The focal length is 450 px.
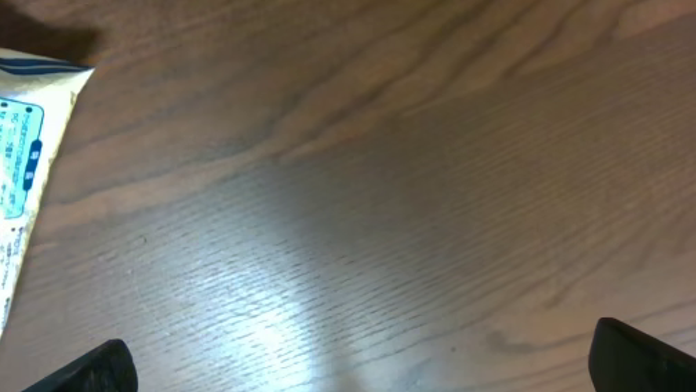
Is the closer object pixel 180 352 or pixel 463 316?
pixel 180 352

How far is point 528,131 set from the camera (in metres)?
0.291

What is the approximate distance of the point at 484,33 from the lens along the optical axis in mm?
266

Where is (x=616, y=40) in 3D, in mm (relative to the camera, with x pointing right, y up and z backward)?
(170, 98, -283)

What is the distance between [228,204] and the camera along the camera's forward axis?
0.269m

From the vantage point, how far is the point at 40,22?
0.738 feet

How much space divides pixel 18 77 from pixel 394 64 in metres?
0.188

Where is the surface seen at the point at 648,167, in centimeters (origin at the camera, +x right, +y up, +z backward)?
(21.3, 2.0, -31.6)

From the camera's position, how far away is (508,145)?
0.291 metres

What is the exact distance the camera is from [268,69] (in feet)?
0.823

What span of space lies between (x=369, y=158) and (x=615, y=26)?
175 mm

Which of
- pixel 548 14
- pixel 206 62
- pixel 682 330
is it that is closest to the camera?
pixel 206 62

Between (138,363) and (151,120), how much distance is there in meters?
0.160

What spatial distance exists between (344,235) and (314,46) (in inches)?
4.58

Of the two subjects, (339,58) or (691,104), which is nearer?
(339,58)

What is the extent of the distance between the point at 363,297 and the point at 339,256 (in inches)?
1.44

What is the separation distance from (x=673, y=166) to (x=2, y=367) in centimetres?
46.9

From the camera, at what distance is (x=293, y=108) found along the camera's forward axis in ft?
0.852

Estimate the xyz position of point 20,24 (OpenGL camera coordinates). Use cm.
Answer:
(-16.4, 8.6, -22.4)

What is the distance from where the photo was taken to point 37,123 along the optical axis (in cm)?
21.0

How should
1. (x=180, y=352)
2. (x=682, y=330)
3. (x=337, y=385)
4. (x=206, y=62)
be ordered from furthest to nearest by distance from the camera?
(x=682, y=330)
(x=337, y=385)
(x=180, y=352)
(x=206, y=62)

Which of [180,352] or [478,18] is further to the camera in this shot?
[180,352]

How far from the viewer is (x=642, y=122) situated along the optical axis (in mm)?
304
